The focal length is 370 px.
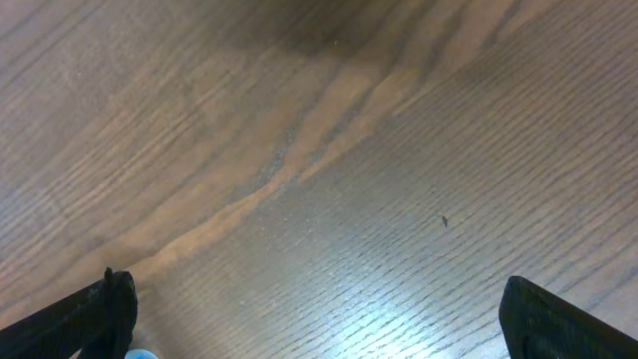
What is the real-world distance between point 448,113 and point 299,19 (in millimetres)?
114

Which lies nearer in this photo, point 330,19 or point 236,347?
point 330,19

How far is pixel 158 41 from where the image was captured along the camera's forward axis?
0.258 metres

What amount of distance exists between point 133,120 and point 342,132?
0.506 ft

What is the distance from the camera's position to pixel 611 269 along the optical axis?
216 mm

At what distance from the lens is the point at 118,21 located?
263 mm

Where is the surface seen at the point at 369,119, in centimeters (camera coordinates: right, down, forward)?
(3.2, -3.8, 23.5)

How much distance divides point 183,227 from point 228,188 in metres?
0.046

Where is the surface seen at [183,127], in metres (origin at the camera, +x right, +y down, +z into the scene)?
(-0.096, -0.037, 0.260)

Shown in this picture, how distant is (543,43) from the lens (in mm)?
212

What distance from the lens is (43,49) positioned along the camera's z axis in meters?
0.277

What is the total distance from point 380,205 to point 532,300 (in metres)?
0.156

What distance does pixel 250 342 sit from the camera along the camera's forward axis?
0.264 m

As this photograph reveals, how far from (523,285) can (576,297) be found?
17.6cm

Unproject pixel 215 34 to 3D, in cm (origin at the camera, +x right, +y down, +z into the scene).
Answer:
(-7.1, -10.0, 25.0)

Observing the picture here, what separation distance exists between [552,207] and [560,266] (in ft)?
0.118

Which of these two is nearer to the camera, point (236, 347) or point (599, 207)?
point (599, 207)

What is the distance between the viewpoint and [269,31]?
0.796ft

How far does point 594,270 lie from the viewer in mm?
218

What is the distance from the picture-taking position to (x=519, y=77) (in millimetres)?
216

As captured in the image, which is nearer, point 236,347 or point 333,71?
point 333,71
